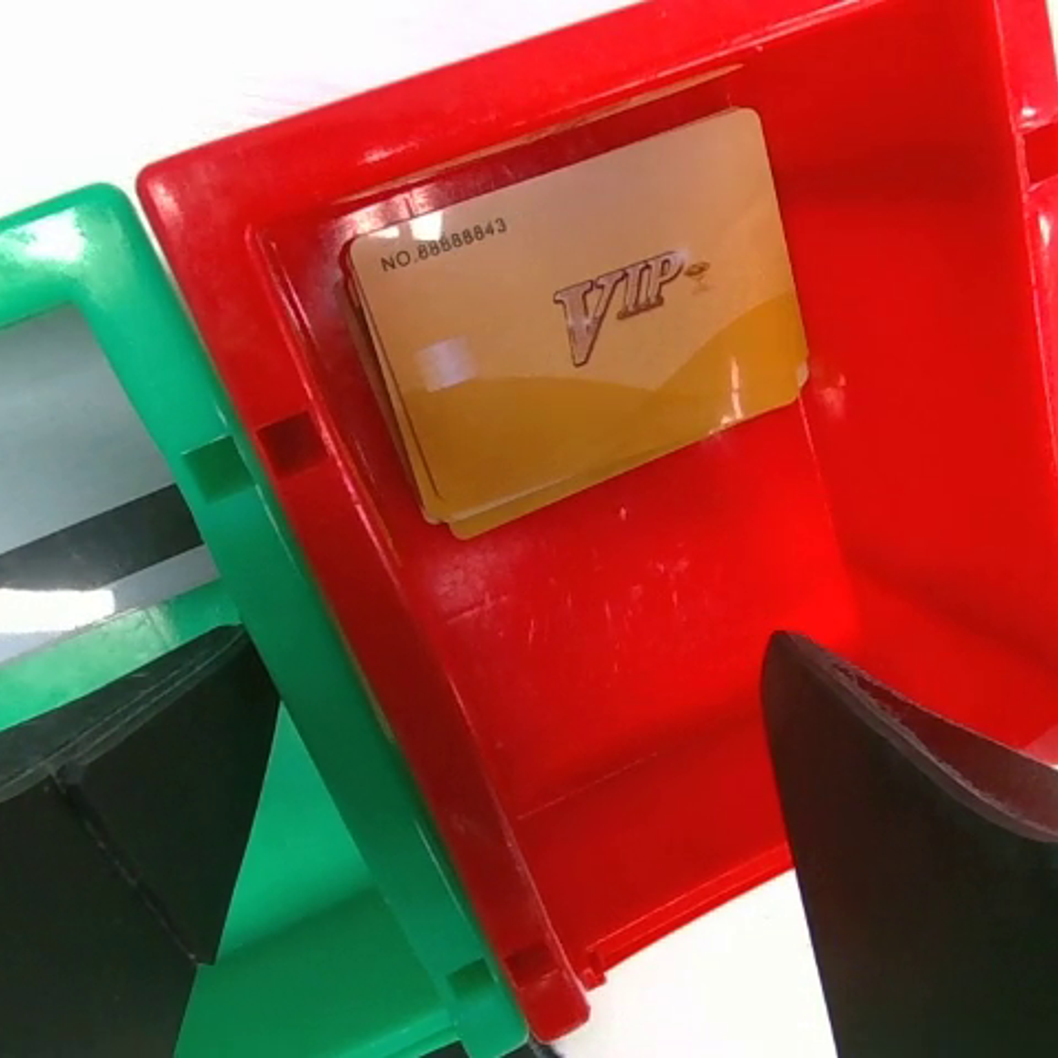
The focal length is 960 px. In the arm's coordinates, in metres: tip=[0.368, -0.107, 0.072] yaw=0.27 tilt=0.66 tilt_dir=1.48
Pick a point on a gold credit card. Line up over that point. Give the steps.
Gold credit card: pixel (583, 307)
Going straight down, the gripper lands at: (456, 544)
Gap right in the picture ≈ 0.020 m
Gap up in the picture ≈ 0.049 m
Picture right, in the arm's axes = (cos(yaw), sin(yaw)) = (cos(0.27), sin(0.27)) = (0.964, 0.267)
Picture up, in the arm's axes = (-sin(yaw), cos(yaw)) = (-0.267, 0.964)
Move = gap right × picture right + gap up × picture up = 0.020 × (0.964, 0.267) + 0.049 × (-0.267, 0.964) = (0.006, 0.053) m
Goal = tip + move = (0.368, -0.107) + (0.006, 0.053) = (0.374, -0.054) m
Length of the move = √(0.006² + 0.053²) = 0.053 m
Lined up to begin with (within 0.02 m)? 0.053 ≥ 0.02, so no
